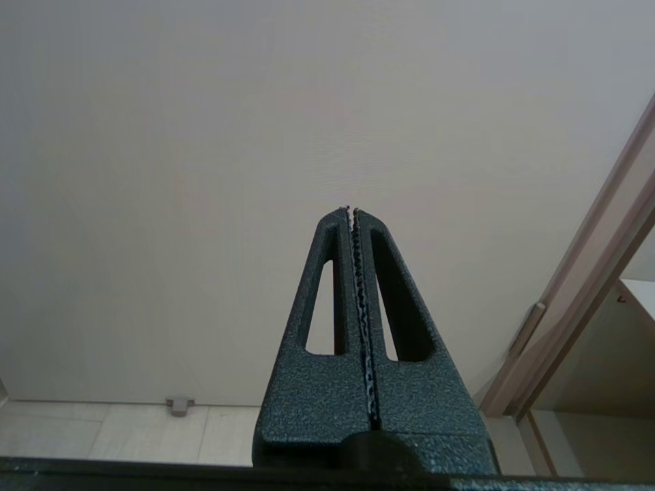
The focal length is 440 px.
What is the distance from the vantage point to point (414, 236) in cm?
62.7

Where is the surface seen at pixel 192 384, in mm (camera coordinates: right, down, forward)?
(-259, 265, 808)

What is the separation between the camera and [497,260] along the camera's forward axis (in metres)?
0.667

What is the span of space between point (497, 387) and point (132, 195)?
0.750m

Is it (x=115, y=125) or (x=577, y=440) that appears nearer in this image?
(x=115, y=125)

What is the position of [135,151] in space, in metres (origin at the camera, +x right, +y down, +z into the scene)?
(-0.236, -0.115, 0.517)

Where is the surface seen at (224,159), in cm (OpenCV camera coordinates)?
(-12.9, -10.7, 53.3)

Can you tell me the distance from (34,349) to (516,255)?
809mm

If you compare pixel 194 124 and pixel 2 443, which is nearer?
pixel 194 124

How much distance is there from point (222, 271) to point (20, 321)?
356 mm

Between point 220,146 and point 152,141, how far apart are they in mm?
81

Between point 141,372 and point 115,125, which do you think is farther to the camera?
point 141,372

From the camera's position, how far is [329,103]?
49.9 cm

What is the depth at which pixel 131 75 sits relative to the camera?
46.4 cm

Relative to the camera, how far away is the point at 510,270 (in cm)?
68.0

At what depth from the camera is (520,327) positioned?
2.523 ft

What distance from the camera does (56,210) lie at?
21.95 inches

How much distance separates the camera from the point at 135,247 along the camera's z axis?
60.4cm

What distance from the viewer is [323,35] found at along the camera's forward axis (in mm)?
455

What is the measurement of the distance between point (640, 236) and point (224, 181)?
565mm

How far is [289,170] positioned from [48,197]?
12.50 inches
